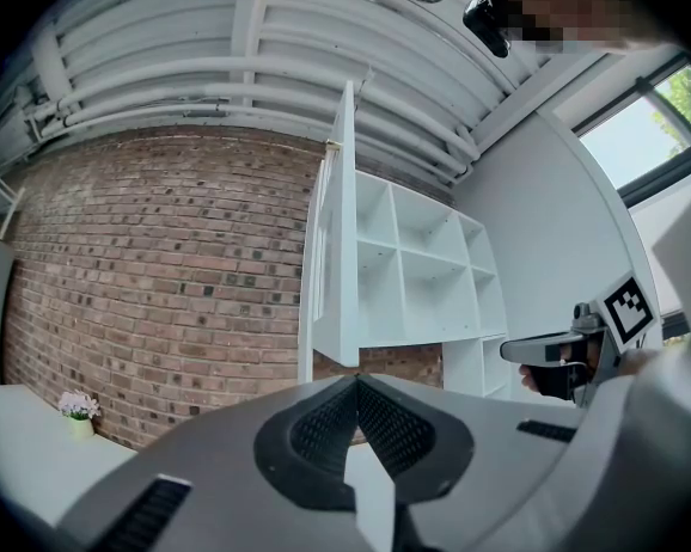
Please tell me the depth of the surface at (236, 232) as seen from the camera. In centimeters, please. 72.3 centimeters
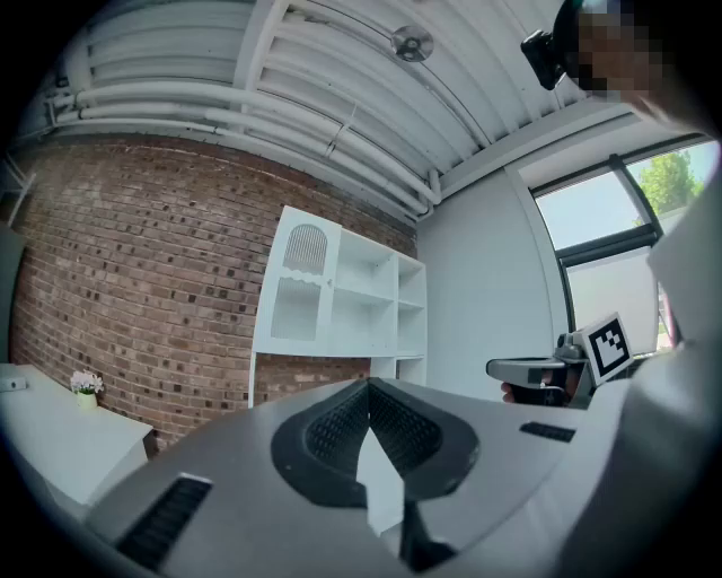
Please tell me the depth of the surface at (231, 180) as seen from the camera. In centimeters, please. 84.4 centimeters
